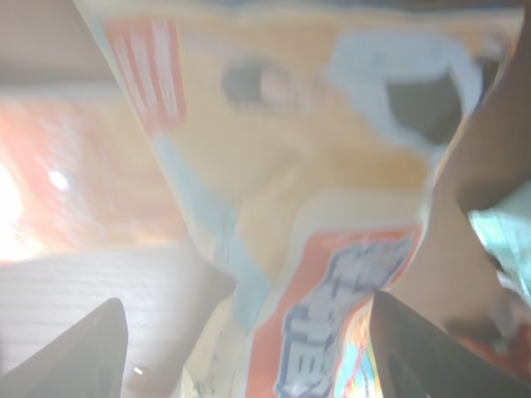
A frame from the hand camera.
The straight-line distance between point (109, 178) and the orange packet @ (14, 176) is 2.9 cm.
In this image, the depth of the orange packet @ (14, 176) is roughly 10.8 cm.
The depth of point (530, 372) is 19.0 cm.
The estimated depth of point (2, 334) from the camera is 13.7 cm.
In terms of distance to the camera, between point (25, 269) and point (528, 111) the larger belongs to point (528, 111).
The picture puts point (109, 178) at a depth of 12.0 cm.
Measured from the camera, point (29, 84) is 12.6 cm away.
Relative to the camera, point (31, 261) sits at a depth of 13.5 cm.
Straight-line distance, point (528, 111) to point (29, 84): 22.0 cm.
